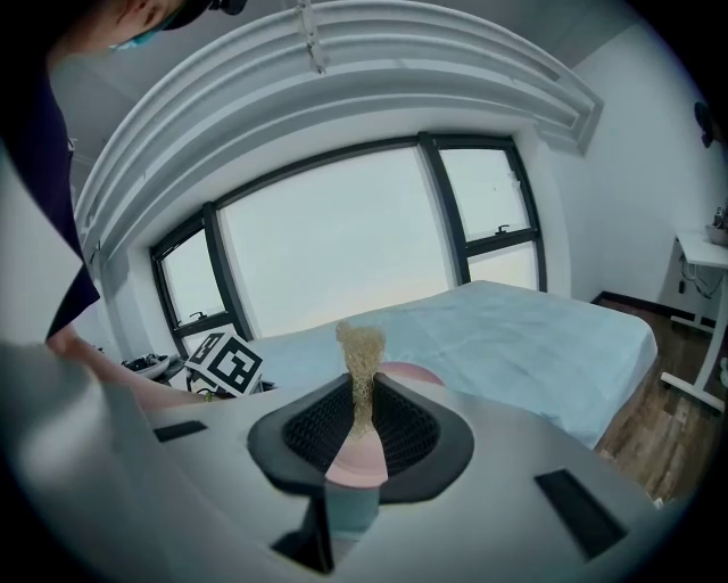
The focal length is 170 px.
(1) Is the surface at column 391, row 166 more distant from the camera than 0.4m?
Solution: Yes
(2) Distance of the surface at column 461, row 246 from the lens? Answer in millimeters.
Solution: 1091
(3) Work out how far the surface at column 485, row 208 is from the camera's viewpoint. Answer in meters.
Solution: 1.110
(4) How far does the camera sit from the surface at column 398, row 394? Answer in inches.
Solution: 3.1
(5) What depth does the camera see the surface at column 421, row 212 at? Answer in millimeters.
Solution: 1133
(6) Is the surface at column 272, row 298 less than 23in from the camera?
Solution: No
